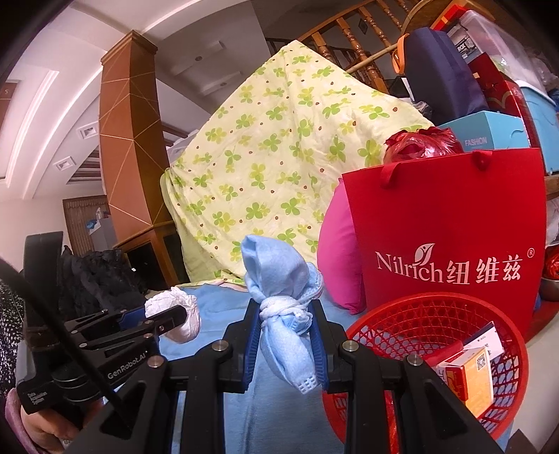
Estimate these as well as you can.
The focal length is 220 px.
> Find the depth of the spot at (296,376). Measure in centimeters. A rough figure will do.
approx. 8 centimeters
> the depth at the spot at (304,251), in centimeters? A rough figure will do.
approx. 103 centimeters
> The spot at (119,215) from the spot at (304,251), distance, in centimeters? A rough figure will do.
approx. 120 centimeters
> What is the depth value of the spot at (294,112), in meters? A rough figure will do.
approx. 0.96 meters
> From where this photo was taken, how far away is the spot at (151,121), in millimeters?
approx. 1270 millimeters
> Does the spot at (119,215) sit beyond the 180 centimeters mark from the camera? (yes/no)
no
